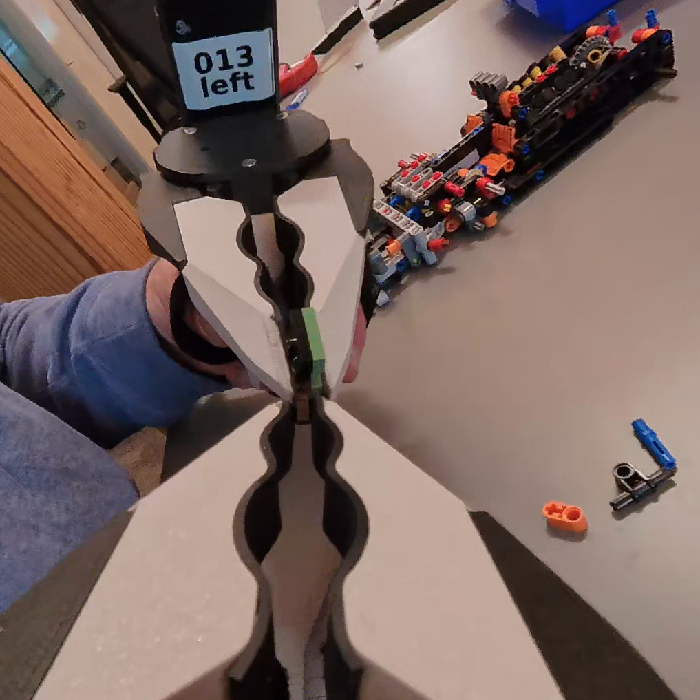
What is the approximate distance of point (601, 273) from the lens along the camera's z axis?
12.04 inches

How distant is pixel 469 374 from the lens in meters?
0.302

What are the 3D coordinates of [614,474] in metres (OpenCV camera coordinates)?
(0.100, 0.050, 0.215)

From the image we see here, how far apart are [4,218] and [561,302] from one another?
65.9 cm

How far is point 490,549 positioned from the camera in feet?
0.279

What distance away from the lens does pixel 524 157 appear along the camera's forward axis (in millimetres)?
386

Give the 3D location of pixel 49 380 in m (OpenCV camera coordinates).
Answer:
(-0.204, 0.023, 0.363)

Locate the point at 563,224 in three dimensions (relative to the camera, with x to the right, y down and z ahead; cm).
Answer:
(12.0, -6.6, 35.0)

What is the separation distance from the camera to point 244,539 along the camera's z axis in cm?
8.4

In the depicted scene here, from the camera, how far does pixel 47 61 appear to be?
4.169 metres

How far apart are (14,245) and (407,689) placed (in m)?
0.788

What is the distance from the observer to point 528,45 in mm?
535

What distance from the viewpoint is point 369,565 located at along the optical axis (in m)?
0.080

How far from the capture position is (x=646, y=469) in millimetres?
218

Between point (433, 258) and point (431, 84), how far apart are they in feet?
0.961

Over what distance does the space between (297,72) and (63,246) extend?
1.320ft
